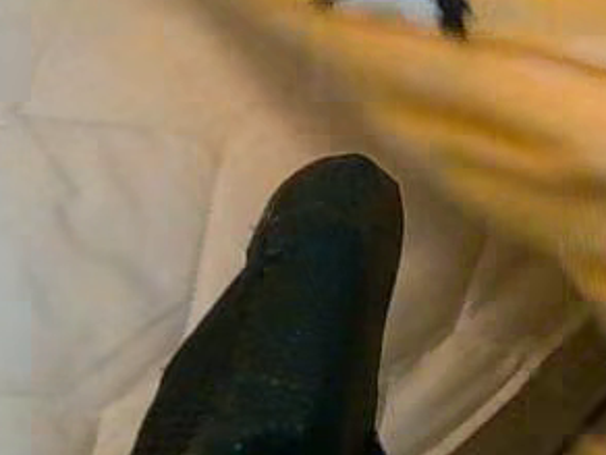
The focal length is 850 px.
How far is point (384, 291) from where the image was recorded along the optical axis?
3.51 inches

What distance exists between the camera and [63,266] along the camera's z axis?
1.081 ft

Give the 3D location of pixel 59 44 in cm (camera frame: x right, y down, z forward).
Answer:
(-10.5, -8.0, 38.7)

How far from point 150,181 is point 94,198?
21 millimetres

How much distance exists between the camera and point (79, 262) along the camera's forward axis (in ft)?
1.082

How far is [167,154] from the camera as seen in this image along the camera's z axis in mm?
346

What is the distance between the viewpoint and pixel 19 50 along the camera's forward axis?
1.281 ft

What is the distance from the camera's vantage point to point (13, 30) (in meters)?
0.400

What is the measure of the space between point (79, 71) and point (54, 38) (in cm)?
2.7

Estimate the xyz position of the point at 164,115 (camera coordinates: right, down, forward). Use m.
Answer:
(-0.055, -0.046, 0.355)

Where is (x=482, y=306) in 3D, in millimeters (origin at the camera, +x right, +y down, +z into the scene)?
(76, 34, 357)

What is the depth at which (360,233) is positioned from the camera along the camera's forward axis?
8.4 cm

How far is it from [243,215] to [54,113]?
9.6 centimetres

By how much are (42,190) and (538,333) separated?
21.3cm

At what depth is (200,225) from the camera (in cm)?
33.2

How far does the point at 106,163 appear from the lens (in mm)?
348

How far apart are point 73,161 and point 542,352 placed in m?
0.213
